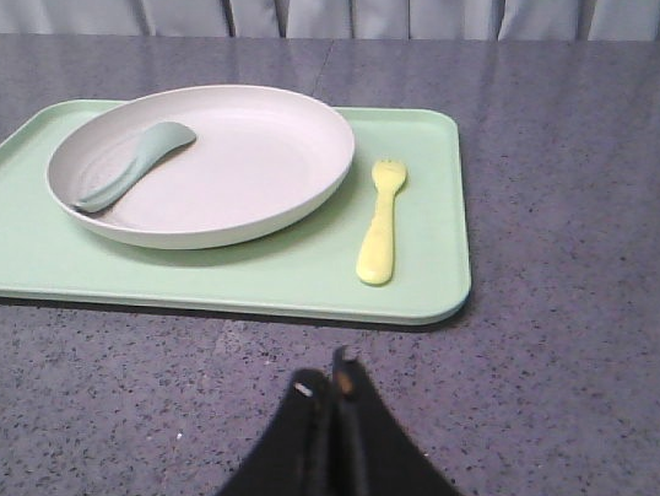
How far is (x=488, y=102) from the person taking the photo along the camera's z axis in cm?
57.8

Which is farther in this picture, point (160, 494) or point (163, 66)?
point (163, 66)

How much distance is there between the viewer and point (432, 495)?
7.2cm

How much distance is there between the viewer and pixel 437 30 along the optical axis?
728 mm

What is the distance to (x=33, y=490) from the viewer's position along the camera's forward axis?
26.5 centimetres

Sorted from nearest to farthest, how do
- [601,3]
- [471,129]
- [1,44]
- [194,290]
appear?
[194,290] → [471,129] → [601,3] → [1,44]

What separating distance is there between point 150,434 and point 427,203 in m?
0.248

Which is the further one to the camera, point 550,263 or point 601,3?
point 601,3

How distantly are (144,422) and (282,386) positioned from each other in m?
0.069

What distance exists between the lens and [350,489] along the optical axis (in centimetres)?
7.8

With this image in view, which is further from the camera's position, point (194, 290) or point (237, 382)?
point (194, 290)

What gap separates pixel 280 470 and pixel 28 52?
31.11 inches

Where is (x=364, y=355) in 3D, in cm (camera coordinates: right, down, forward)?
(1.9, 5.7, 32.3)

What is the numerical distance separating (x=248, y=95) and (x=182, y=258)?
206 mm

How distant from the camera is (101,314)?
0.353m

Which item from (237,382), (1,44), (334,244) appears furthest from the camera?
(1,44)

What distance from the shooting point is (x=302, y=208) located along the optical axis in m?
0.390

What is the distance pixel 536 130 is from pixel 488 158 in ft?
0.228

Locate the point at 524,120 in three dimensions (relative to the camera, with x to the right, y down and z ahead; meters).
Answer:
(0.173, -0.113, 0.544)

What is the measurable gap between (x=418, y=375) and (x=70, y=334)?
195 mm

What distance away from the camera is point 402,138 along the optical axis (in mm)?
519

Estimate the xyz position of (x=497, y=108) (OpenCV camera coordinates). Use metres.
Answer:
(0.156, -0.130, 0.568)

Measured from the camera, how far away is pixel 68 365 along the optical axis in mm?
322
